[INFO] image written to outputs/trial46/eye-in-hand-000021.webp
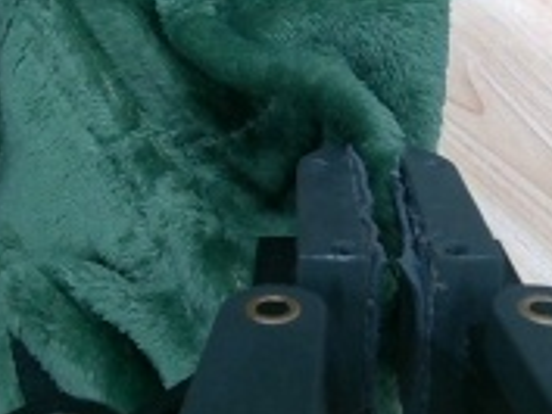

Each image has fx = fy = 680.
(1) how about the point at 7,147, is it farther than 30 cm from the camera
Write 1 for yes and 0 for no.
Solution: 0
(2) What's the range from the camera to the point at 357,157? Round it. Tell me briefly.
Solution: Its depth is about 10 cm.
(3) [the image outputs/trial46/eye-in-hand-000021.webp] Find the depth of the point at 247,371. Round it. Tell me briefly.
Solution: The depth is 6 cm.
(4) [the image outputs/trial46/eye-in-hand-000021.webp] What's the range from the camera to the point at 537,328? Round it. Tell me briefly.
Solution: I'd say 7 cm.
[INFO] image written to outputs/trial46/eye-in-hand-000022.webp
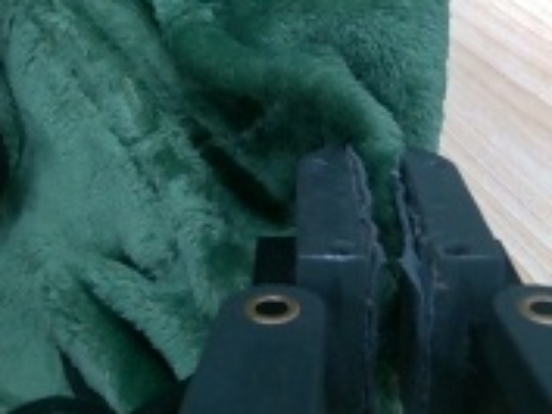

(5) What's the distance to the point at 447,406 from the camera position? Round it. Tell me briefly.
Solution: Maybe 8 cm.
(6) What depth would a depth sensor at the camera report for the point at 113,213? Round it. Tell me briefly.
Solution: 12 cm.
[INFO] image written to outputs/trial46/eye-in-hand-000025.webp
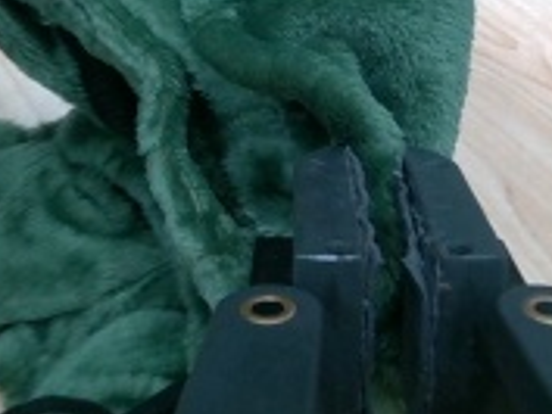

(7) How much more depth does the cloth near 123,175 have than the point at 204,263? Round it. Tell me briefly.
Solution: The gap is 9 cm.
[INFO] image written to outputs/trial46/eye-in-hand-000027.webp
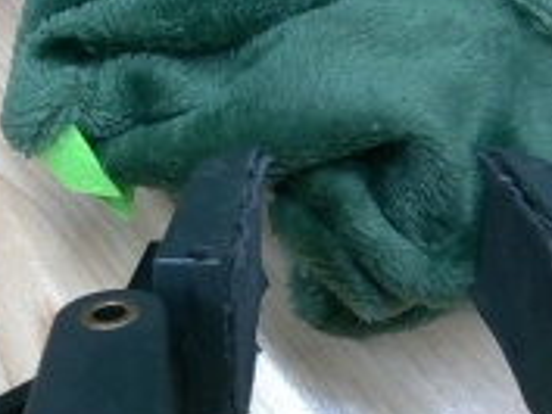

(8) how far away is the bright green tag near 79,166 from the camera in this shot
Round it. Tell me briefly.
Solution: Somewhere near 13 cm.
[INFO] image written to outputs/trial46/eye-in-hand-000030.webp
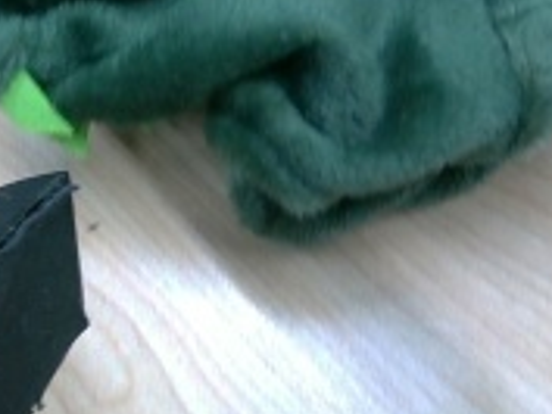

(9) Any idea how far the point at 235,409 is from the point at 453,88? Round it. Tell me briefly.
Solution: Somewhere around 8 cm.
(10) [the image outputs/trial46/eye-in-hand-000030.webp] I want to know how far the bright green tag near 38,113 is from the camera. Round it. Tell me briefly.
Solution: Around 14 cm.
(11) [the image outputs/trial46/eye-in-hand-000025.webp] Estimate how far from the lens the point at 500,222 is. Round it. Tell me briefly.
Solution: The depth is 22 cm.
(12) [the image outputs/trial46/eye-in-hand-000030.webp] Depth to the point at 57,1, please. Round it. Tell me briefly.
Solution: Estimated at 14 cm.
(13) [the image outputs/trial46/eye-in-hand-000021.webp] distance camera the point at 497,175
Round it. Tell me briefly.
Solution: 22 cm from the camera.
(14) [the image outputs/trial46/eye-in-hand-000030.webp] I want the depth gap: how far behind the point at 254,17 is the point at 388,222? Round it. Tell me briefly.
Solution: Close to 4 cm.
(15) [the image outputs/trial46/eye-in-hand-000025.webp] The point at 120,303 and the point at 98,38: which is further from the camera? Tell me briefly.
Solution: It's the point at 120,303.
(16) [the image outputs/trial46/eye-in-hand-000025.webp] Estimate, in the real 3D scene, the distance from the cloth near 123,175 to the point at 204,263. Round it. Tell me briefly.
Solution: They're about 10 cm apart.
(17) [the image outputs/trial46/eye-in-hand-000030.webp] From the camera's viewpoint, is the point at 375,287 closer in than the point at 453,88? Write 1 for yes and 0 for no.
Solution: 0
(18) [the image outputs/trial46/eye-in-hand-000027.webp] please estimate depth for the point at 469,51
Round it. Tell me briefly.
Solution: I'd estimate 12 cm.
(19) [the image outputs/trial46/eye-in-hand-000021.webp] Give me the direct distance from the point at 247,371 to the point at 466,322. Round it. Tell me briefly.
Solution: About 3 cm.
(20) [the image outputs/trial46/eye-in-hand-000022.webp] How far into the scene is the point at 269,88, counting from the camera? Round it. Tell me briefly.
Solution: Roughly 11 cm from the viewpoint.
